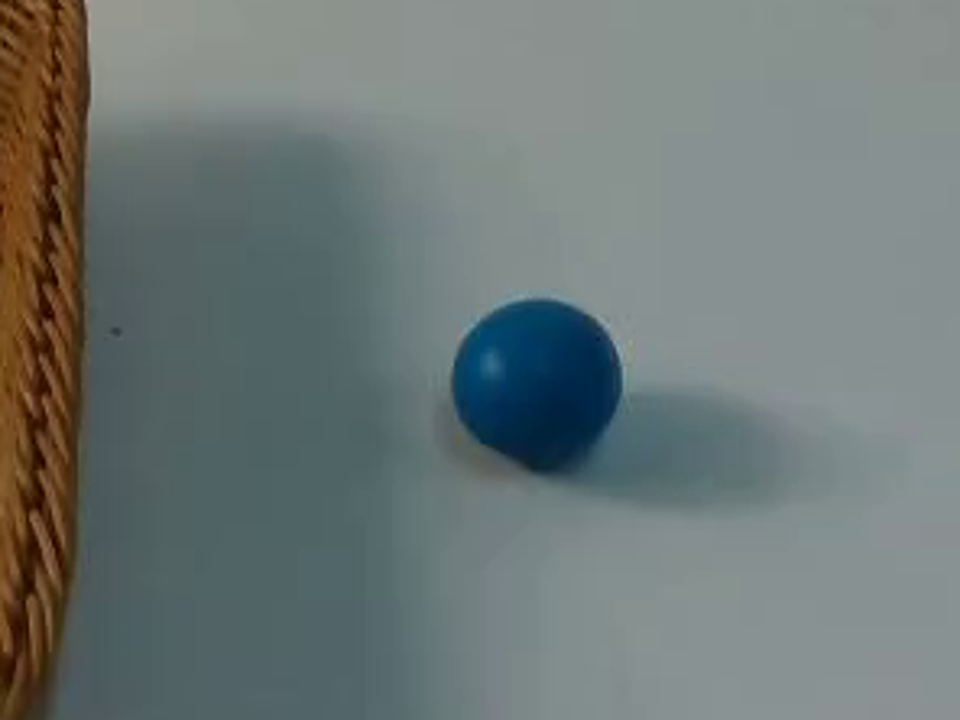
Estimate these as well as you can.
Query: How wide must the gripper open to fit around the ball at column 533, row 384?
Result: 0.042 metres.
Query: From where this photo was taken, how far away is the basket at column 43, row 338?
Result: 0.466 metres.
